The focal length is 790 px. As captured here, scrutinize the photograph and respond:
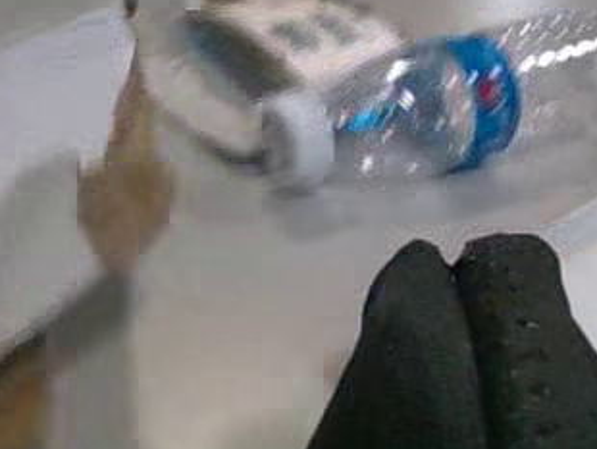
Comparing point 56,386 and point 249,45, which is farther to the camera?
point 249,45

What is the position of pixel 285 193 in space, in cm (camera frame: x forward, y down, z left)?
(29.0, -1.1, 0.4)

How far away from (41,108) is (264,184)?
8.0 centimetres

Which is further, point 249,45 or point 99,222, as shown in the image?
point 249,45

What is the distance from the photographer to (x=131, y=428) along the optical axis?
19.7cm

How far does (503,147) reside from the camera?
1.010ft

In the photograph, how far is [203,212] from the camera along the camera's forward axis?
0.907 feet

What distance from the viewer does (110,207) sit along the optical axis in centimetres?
19.0

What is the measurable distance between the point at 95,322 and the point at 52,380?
0.023 metres

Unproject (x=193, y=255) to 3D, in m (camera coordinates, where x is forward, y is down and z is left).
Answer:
(0.256, 0.010, 0.033)

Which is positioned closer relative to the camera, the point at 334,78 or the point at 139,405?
the point at 139,405

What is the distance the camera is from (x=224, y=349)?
8.69 inches

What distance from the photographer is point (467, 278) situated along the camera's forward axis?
86 millimetres

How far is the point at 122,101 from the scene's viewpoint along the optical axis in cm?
27.7

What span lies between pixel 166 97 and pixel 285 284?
135mm

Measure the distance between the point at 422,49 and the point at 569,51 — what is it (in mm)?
66

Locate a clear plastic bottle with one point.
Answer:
[447,101]

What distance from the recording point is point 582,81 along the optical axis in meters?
0.320

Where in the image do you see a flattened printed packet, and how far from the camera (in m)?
(274, 29), 0.330 m
